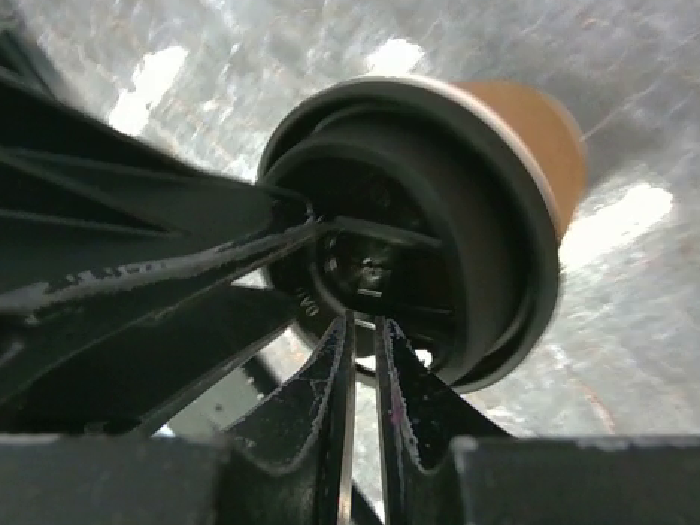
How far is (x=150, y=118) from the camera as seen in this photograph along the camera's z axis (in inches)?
12.96

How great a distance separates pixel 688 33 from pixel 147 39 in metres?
0.254

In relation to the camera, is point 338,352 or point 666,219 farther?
point 666,219

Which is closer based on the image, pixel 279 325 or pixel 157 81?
pixel 279 325

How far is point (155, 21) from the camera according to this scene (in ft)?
0.978

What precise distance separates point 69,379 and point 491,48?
176mm

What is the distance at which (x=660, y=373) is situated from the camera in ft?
0.740

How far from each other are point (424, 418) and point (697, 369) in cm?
18.0

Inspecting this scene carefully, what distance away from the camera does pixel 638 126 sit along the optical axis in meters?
0.195

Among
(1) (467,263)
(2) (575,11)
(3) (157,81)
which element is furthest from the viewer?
(3) (157,81)

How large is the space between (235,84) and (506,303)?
8.15 inches

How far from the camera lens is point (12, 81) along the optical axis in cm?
11.5

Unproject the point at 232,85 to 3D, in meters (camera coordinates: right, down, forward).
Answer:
(-0.058, -0.087, 0.287)

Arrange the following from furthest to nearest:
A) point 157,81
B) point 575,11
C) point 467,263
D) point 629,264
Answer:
1. point 157,81
2. point 629,264
3. point 575,11
4. point 467,263

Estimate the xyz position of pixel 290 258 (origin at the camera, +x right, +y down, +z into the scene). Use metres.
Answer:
(-0.016, -0.001, 0.163)

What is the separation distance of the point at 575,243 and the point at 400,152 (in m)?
0.130

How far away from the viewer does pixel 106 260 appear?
10.3 cm

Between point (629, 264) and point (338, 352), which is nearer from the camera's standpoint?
point (338, 352)

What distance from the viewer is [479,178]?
122 mm

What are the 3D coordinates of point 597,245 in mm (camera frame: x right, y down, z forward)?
(95, -7, 220)

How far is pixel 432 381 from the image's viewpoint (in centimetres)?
10.1

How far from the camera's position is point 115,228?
0.111 metres

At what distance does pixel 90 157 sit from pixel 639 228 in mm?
182
